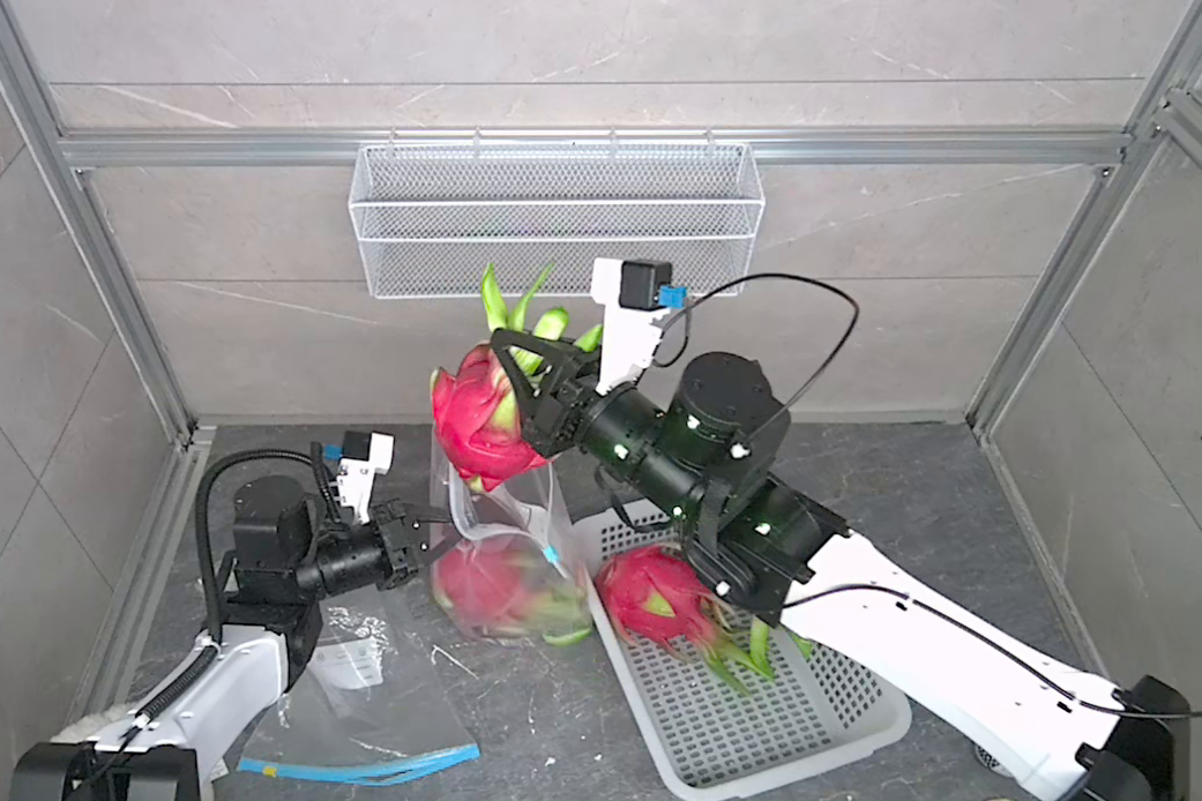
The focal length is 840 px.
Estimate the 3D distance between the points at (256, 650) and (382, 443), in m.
0.242
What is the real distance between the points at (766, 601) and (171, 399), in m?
0.975
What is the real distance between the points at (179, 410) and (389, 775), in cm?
66.2
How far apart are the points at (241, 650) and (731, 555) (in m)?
0.353
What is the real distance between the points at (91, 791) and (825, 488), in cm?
95.3
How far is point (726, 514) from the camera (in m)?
0.538
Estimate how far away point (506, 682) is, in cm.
96.8
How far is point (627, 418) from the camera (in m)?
0.581
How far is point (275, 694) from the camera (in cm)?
64.0
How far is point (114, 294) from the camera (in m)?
1.062
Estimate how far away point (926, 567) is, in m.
1.071
